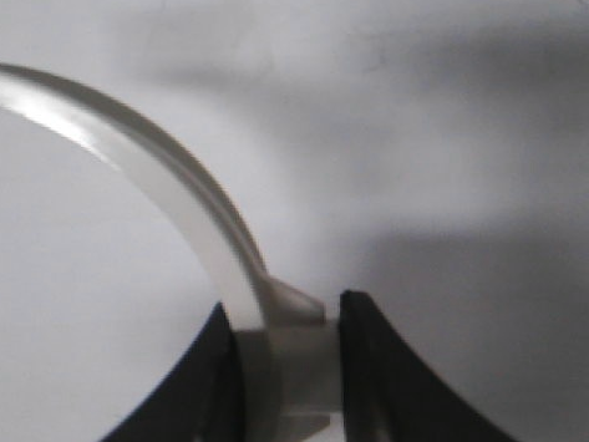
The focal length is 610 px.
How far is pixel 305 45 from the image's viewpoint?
16.6 cm

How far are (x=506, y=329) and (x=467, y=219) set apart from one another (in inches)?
1.25

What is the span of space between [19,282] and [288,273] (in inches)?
3.34

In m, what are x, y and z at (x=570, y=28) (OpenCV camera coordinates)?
(0.070, -0.049, 0.155)

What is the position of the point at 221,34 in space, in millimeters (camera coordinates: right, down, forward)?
(-21, -53, 170)

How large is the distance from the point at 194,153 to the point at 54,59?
0.051 meters

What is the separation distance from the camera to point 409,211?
16.9 centimetres

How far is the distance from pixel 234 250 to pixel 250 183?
73 millimetres

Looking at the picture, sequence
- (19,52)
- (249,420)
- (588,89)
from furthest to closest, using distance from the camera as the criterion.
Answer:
(19,52) → (588,89) → (249,420)

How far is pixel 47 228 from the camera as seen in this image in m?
0.188

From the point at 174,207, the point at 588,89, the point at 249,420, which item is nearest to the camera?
the point at 249,420

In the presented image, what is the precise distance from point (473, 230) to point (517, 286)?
19mm

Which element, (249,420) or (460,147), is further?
(460,147)

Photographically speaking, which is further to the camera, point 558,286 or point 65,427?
point 65,427

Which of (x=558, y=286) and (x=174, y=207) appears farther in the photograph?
(x=558, y=286)

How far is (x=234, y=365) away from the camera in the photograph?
0.294 ft

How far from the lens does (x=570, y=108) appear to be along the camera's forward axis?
158 mm

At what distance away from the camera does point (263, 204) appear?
176 millimetres

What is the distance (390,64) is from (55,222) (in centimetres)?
11.0

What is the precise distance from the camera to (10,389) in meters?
0.198

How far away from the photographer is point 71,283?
189 millimetres

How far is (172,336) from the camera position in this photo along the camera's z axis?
18.7 centimetres

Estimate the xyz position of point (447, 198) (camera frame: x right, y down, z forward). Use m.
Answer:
(0.042, -0.006, 0.167)
